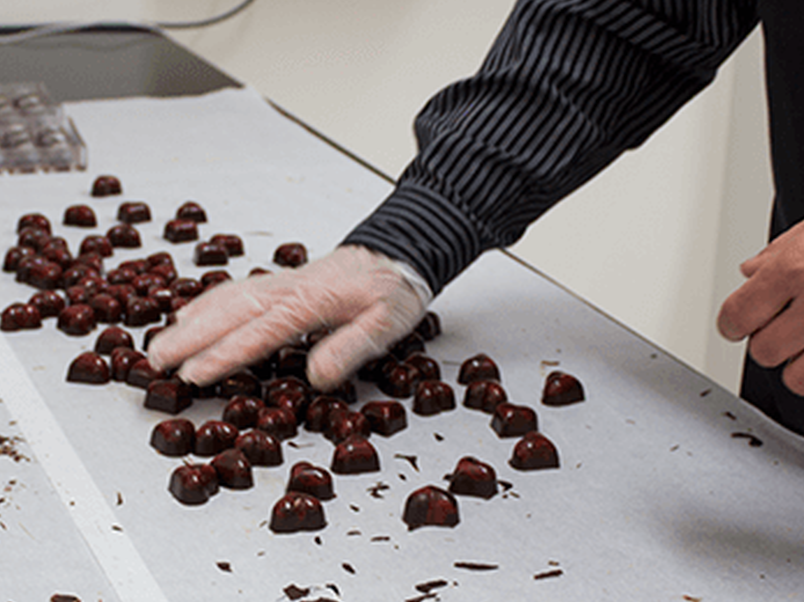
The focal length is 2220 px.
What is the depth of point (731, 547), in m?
1.31
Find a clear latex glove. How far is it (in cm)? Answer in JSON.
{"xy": [297, 311], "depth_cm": 150.6}
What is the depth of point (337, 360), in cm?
147.9
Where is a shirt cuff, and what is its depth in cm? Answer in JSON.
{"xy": [422, 235], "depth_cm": 155.4}
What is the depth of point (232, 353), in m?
1.48
